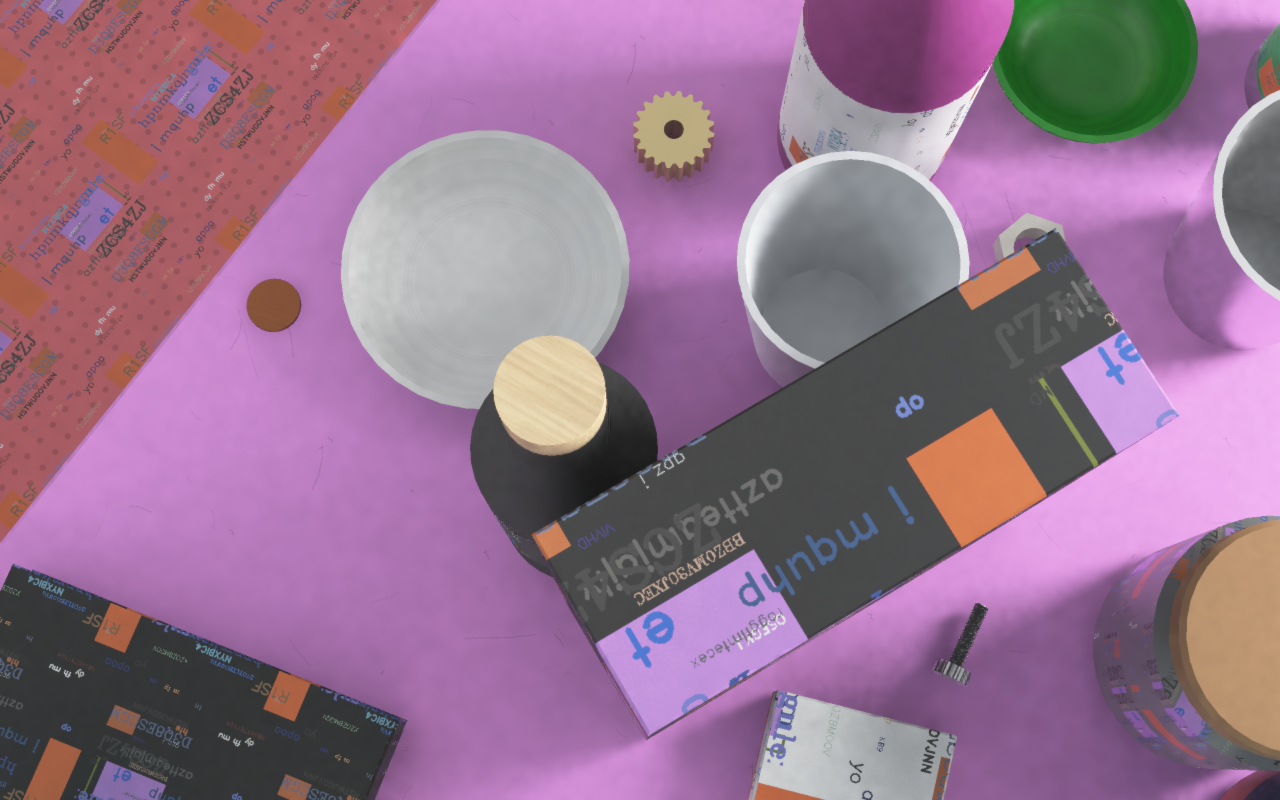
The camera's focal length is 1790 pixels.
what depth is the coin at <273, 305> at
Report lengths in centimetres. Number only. 72.1
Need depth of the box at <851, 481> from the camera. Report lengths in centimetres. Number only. 48.2
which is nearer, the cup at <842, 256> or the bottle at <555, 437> bottle
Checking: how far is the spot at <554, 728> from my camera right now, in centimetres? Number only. 69.1
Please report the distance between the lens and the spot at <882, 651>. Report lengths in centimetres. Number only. 69.7
